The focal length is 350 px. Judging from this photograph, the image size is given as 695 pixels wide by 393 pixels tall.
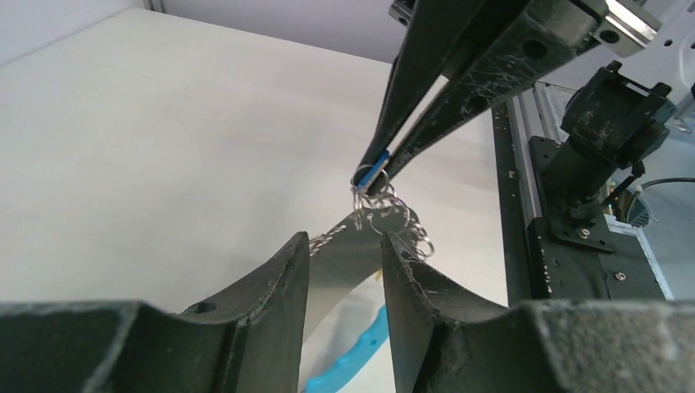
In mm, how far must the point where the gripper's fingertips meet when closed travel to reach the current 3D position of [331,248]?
40

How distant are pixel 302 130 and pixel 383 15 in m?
0.325

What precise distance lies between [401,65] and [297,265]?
0.292 ft

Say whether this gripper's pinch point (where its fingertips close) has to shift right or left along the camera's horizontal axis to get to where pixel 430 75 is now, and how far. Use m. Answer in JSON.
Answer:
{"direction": "right", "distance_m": 0.034}

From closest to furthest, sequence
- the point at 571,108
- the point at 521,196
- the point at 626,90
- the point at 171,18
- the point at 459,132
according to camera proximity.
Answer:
the point at 626,90 → the point at 571,108 → the point at 521,196 → the point at 459,132 → the point at 171,18

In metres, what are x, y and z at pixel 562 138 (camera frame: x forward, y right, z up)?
(0.521, 0.315, 0.090)

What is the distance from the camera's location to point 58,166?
0.379m

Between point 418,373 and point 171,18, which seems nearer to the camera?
point 418,373

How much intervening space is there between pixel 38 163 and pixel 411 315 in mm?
464

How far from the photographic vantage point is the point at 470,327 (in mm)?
43

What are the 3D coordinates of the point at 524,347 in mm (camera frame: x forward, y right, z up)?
(36, 18, -15)

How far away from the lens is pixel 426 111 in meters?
0.151

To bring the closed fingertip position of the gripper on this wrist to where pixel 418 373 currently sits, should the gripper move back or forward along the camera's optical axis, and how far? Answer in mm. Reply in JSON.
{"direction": "back", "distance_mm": 77}

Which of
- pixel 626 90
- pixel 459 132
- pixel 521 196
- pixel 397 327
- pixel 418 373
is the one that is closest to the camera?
pixel 418 373

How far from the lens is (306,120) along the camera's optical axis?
49.1 centimetres

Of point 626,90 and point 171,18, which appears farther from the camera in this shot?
point 171,18

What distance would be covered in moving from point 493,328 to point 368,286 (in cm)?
28.6

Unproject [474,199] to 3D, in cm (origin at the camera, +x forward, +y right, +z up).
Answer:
(42.3, 14.8, 0.0)

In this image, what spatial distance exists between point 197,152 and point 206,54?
26.0 cm

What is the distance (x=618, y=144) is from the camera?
34.3 centimetres

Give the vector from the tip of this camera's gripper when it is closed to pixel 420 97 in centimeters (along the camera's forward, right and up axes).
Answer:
(-0.1, 3.1, 6.0)

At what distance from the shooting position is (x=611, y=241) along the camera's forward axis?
0.387m

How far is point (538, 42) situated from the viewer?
107 millimetres

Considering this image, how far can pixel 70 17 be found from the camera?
0.578 meters

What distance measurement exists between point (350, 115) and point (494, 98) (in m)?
0.393

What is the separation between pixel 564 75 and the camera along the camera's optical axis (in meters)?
0.650

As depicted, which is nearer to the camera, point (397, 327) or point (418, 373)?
point (418, 373)
